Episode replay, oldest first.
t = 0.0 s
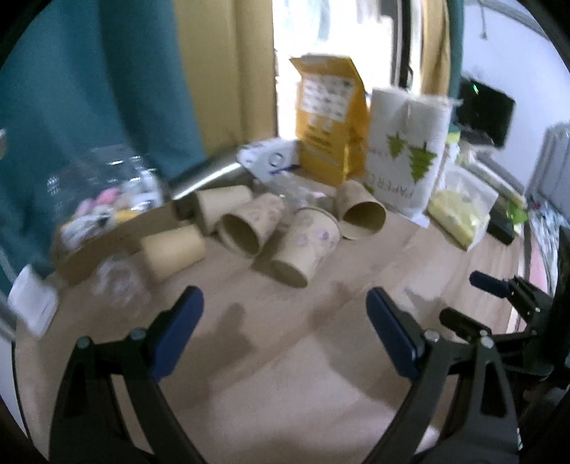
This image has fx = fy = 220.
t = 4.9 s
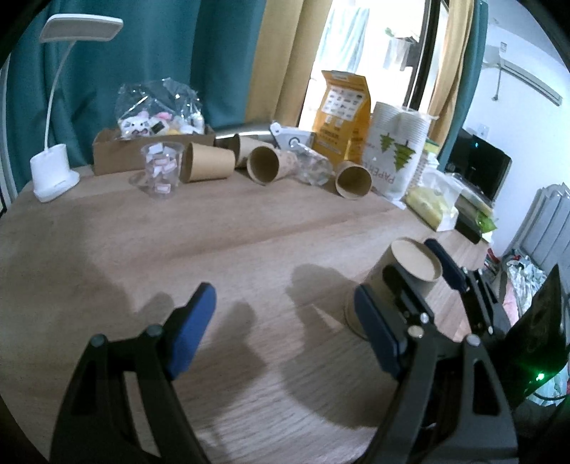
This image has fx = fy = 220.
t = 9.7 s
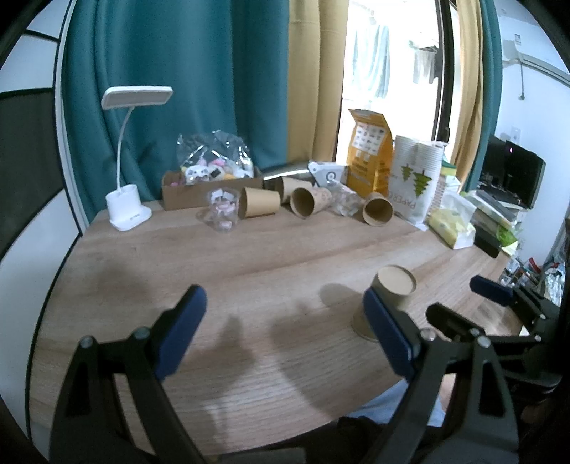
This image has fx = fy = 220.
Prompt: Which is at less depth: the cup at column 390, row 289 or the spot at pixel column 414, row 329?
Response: the spot at pixel column 414, row 329

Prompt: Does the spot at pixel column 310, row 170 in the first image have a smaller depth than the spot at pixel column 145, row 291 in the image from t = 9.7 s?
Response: no

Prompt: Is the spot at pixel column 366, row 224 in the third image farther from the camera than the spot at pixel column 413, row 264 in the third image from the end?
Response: yes

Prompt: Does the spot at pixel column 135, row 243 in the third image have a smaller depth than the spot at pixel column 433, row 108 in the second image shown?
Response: yes

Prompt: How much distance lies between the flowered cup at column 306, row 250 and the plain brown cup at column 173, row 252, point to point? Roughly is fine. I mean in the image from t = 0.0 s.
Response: 17 centimetres

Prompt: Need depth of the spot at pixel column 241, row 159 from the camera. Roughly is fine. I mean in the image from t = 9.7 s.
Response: 56 centimetres

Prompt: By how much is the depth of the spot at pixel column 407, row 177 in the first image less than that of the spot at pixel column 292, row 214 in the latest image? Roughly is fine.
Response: 21 centimetres

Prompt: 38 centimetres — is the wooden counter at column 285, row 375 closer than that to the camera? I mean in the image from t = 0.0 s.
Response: yes

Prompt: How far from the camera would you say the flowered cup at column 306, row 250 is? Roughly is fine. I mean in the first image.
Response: 24 centimetres

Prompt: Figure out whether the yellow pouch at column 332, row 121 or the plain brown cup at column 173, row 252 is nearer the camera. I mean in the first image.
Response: the plain brown cup

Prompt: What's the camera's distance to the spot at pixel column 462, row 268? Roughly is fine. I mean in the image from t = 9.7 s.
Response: 35 centimetres

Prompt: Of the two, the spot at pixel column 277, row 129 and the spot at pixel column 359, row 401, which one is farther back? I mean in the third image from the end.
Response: the spot at pixel column 277, row 129

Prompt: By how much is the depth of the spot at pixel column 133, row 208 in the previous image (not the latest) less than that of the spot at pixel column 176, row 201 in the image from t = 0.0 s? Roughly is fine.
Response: 7 centimetres

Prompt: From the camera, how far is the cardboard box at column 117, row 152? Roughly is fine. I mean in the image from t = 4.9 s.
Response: 30 centimetres

